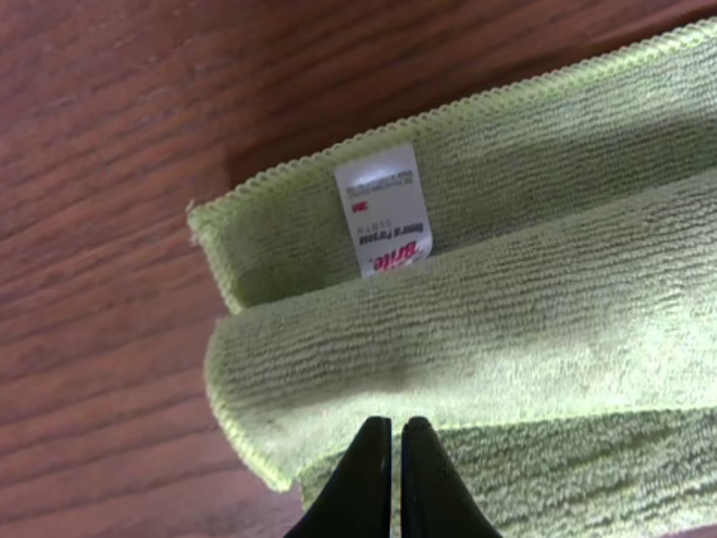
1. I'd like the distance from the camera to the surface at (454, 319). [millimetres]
About 99 millimetres.
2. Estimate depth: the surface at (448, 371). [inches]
About 3.9 inches.
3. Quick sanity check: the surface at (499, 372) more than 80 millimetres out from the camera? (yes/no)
Yes.
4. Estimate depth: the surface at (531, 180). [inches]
About 4.9 inches.
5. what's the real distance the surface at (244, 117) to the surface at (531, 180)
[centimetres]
About 7.6 centimetres.
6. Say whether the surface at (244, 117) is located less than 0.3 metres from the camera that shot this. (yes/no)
Yes.
